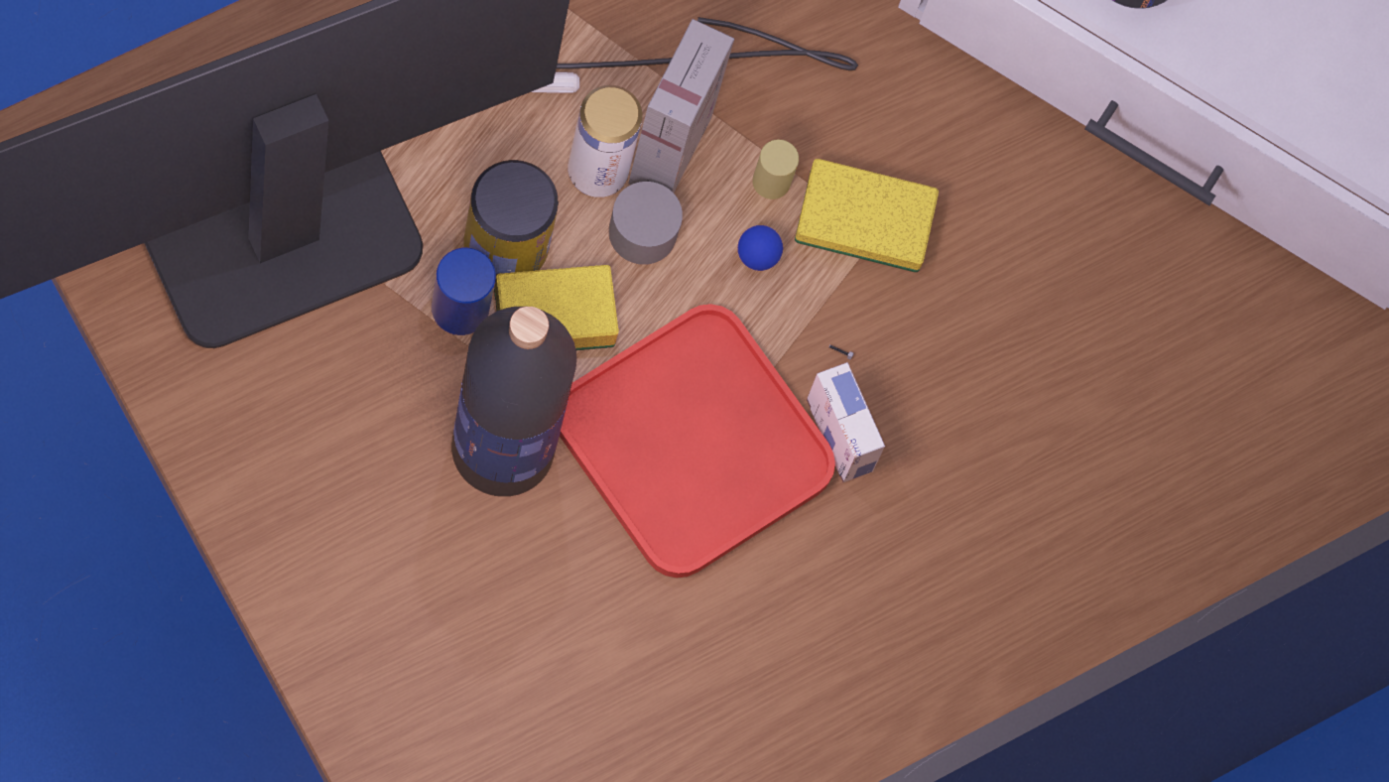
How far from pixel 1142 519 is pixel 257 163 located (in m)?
0.825

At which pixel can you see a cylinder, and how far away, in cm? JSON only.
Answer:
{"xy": [645, 222], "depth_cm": 386.6}

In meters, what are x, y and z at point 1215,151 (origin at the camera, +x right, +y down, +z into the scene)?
(0.448, -0.206, 3.872)

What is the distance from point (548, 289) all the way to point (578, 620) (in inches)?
11.27

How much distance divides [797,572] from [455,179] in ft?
1.492

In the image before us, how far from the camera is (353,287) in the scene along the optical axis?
385.5cm

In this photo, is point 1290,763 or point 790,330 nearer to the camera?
point 790,330

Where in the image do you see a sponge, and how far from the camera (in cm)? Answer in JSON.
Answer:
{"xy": [866, 215], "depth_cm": 391.1}

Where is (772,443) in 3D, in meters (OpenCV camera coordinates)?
(0.067, 0.045, 3.858)

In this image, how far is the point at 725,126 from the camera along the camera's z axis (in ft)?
12.964

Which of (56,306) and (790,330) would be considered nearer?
(790,330)

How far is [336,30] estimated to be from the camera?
11.537 ft

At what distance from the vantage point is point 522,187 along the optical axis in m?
3.794

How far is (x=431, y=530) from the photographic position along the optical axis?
3805mm

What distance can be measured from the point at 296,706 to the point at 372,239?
1.363 ft

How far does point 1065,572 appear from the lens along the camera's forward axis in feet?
12.643

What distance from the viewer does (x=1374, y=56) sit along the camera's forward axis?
3.845 m

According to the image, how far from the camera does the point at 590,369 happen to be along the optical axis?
12.680 feet

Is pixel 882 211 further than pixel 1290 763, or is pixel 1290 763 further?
pixel 1290 763
